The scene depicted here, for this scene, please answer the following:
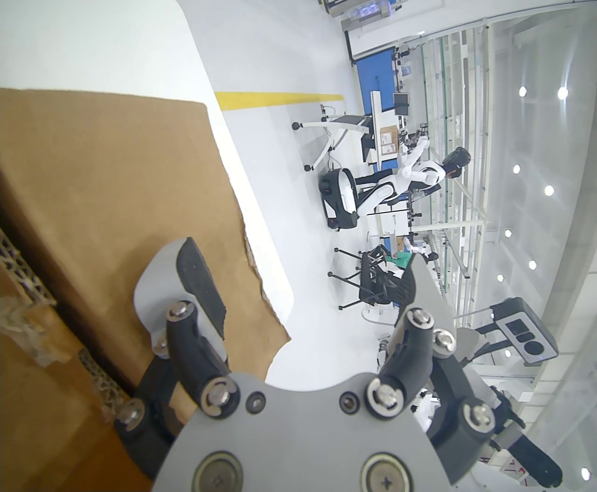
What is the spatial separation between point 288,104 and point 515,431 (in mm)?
2510

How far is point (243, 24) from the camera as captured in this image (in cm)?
155.3

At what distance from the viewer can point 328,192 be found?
255.3 centimetres

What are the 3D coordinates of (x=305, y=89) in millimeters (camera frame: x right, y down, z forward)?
(10, -1820, 2525)

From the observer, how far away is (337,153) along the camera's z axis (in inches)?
131.28

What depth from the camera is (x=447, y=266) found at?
705.2 centimetres

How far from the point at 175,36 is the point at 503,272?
28.537 feet

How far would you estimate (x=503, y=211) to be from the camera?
21.505ft

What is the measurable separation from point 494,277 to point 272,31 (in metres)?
8.13

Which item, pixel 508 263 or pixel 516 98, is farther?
pixel 508 263

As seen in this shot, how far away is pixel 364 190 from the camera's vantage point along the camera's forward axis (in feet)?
10.83

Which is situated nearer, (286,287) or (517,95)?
(286,287)

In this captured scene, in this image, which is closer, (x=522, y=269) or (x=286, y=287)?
(x=286, y=287)

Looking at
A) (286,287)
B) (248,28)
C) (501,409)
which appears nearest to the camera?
(501,409)

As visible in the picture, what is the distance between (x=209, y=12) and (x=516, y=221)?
8.34 metres

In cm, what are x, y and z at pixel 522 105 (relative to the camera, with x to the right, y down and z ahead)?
(560.6, -361.3, 516.0)

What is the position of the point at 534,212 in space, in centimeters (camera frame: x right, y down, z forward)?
(612.5, -89.1, 551.6)

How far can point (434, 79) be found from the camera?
5.76 m

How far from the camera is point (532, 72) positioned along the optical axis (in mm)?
4583

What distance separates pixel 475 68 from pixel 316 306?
7.39 metres

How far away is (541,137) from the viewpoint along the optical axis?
4941 millimetres

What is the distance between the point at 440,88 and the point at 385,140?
18.632 ft

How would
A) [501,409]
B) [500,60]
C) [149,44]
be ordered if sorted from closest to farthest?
[501,409] < [149,44] < [500,60]
